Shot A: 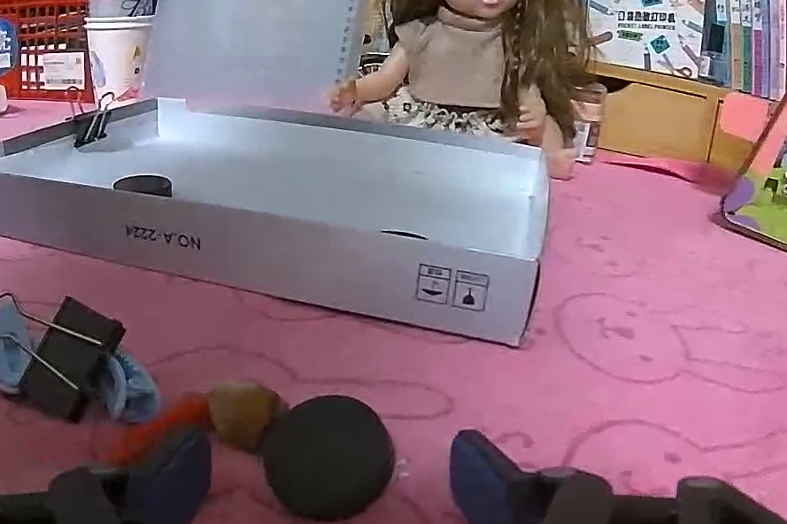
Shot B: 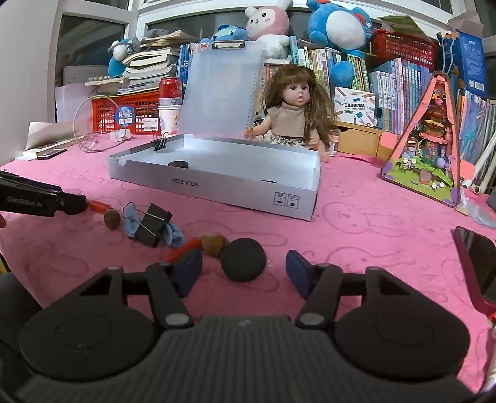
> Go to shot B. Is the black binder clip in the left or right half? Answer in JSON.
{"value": "left"}
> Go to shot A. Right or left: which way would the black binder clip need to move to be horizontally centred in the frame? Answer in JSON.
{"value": "right"}
